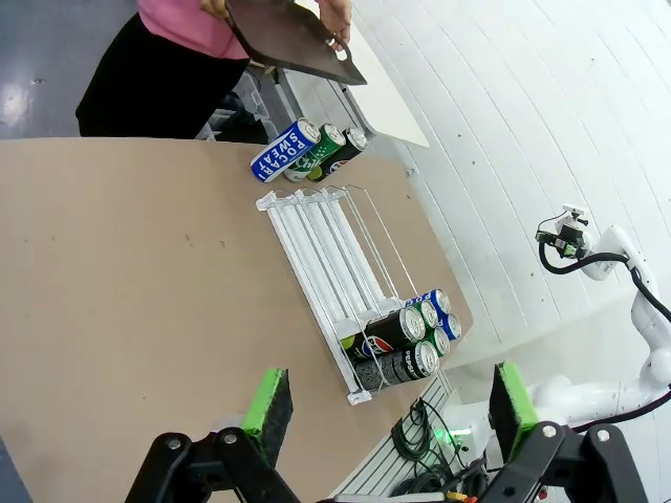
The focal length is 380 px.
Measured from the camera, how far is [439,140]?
2062 mm

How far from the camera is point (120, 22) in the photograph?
5.605 ft

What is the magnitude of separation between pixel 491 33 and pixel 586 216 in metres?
1.419

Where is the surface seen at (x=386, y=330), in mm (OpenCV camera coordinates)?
(80, 113, 560)

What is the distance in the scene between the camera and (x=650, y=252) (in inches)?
55.24

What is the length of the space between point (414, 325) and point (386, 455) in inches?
17.92

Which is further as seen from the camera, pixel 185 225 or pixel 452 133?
pixel 452 133

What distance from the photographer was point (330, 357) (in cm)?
61.0

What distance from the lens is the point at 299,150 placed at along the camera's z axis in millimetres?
615

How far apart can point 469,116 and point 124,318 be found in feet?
6.637

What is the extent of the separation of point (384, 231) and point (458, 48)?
157.2 centimetres

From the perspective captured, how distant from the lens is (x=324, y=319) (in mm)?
625

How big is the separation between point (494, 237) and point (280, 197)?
159.6cm

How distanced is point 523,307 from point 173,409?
1.953 metres

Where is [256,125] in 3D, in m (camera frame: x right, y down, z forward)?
(-0.429, -0.727, 2.012)

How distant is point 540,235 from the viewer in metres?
0.942

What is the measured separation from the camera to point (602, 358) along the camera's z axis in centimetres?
160.2

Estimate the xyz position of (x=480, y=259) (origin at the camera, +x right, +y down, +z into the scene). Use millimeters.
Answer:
(826, 23, 2019)

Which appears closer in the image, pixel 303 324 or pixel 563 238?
pixel 303 324

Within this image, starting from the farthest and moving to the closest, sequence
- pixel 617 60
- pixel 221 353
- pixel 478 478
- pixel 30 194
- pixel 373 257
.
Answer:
1. pixel 617 60
2. pixel 478 478
3. pixel 373 257
4. pixel 221 353
5. pixel 30 194

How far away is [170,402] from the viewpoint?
385mm

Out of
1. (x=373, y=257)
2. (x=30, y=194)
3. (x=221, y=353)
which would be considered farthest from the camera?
(x=373, y=257)

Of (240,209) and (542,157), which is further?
(542,157)
